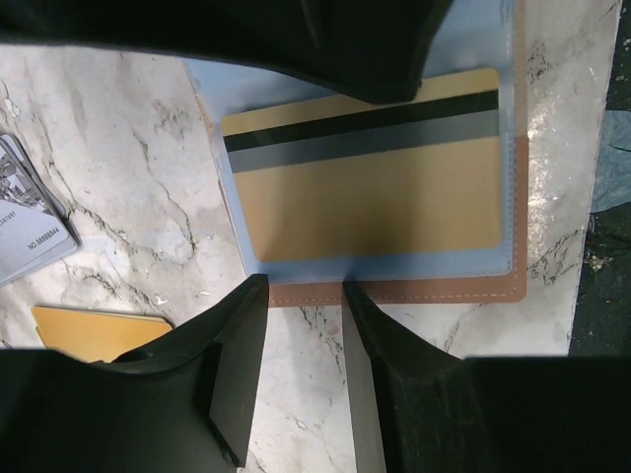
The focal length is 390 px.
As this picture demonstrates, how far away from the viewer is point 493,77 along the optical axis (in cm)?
10.4

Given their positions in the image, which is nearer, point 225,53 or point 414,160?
point 225,53

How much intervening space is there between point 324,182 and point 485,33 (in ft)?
0.200

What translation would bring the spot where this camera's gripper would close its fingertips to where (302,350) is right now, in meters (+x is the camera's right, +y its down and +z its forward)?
(-0.001, 0.031, 0.026)

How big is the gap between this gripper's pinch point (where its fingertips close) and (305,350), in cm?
4.0

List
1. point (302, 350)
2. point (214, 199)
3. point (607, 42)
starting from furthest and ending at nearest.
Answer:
point (302, 350), point (214, 199), point (607, 42)

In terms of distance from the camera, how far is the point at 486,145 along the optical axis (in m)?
0.111

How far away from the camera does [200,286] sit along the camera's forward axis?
0.174 metres

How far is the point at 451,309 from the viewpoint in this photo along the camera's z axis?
14.8 cm

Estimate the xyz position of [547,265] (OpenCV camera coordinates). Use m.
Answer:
(0.079, 0.008, 0.132)

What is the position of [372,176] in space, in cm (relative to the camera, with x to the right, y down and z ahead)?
(1.7, -2.0, 12.2)

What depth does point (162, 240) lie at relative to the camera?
16.9 centimetres

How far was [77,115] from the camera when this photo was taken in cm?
15.3

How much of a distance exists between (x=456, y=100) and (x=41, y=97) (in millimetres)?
158

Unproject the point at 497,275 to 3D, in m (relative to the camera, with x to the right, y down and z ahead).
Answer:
(0.062, 0.012, 0.133)

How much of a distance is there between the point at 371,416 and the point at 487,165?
8.2 cm

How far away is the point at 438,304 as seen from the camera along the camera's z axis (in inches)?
5.85

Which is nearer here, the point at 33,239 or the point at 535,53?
the point at 535,53

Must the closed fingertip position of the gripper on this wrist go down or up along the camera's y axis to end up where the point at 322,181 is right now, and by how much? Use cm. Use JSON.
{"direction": "up", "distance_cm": 3.8}

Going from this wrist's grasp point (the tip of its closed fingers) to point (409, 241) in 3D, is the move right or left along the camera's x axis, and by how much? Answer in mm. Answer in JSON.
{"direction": "right", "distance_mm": 37}

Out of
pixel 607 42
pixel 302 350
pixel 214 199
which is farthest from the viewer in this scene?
pixel 302 350

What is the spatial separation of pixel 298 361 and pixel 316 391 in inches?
0.76

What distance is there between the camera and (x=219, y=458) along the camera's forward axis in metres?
0.085

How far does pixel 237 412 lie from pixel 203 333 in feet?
0.084

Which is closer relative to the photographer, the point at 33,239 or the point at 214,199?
the point at 214,199

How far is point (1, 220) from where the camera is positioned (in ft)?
0.596

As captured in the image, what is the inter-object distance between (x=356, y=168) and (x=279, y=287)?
61 millimetres
